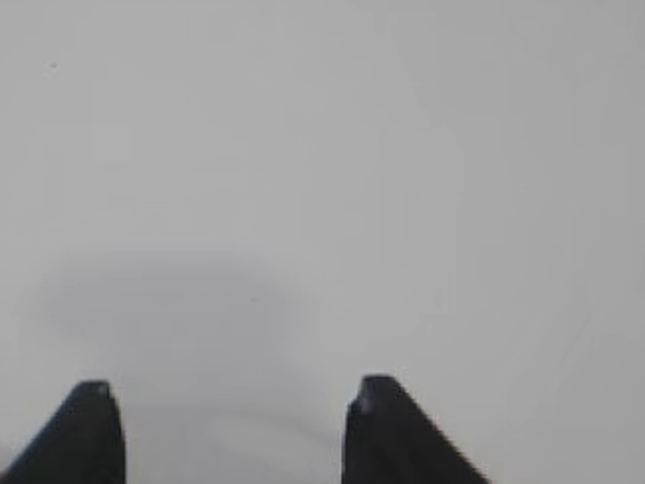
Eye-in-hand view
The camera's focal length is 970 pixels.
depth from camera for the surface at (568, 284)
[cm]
42.2 centimeters

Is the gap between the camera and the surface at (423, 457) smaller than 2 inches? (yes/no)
no

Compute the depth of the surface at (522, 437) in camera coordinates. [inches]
14.7 inches

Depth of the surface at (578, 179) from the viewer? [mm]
463 millimeters

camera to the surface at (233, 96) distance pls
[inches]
18.4 inches

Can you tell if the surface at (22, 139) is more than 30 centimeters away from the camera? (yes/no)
yes

